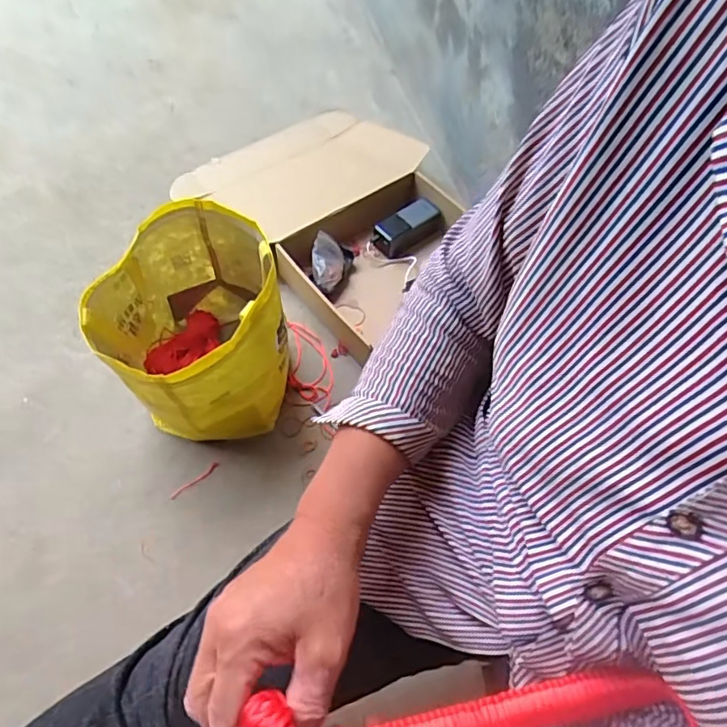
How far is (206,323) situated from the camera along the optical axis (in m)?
0.89

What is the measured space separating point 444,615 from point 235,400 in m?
0.43

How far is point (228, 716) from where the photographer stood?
0.967 ft

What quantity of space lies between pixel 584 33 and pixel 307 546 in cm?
69.1

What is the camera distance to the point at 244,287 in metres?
0.87

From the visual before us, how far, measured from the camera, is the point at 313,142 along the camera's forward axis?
112.1 cm

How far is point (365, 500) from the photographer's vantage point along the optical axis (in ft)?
1.15

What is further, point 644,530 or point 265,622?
point 265,622

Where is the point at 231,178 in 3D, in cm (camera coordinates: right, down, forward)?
(-25.1, -35.3, 105.2)

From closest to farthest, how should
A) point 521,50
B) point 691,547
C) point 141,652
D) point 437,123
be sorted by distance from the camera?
point 691,547 < point 141,652 < point 521,50 < point 437,123

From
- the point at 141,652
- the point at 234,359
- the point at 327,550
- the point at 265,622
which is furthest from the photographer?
the point at 234,359

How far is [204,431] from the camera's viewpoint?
0.78 m

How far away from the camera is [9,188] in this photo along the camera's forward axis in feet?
3.38

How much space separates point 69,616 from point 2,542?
5.65 inches

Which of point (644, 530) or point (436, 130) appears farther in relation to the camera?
point (436, 130)

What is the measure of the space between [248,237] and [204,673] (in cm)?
55.0

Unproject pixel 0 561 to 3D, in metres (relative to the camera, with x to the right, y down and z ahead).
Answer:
(-0.484, 0.264, 0.735)

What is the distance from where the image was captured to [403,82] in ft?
3.87

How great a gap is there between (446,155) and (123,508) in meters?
0.87

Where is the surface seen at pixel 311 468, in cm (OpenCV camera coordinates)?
(-7.7, 15.4, 81.2)

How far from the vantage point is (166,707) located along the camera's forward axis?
1.481 ft

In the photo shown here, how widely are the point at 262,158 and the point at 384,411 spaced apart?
0.84 m

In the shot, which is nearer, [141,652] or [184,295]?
[141,652]
